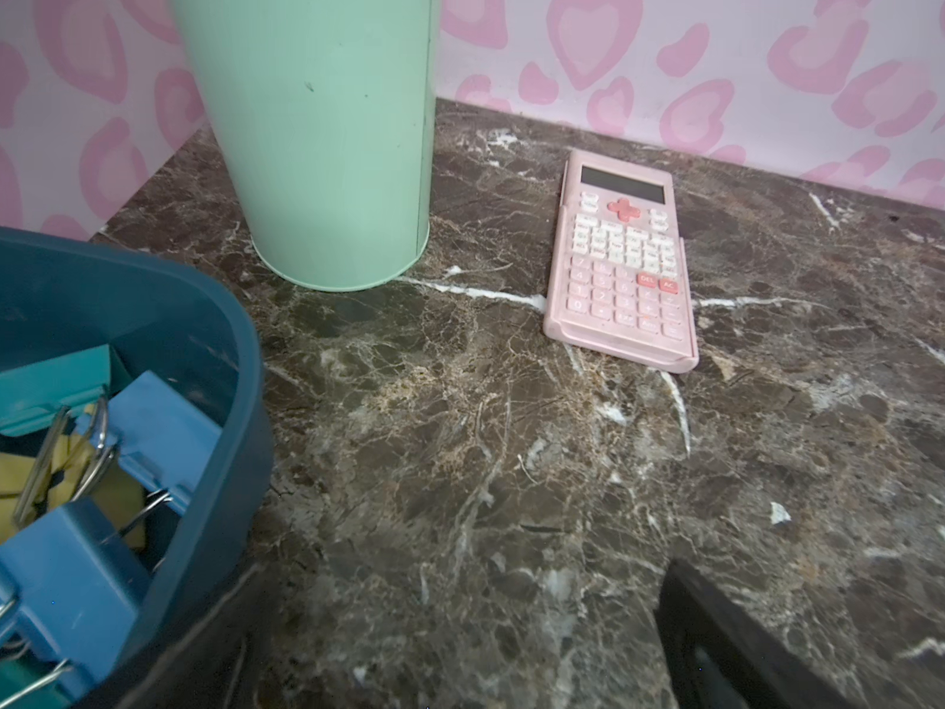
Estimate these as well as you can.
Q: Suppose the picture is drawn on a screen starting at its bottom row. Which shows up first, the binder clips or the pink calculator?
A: the binder clips
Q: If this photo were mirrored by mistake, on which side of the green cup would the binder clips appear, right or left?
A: right
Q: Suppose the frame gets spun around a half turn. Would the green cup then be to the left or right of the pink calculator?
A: right
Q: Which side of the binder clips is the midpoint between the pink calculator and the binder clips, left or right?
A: right
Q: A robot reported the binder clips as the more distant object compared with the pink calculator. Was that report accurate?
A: no
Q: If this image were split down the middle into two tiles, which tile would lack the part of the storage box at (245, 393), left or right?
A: right
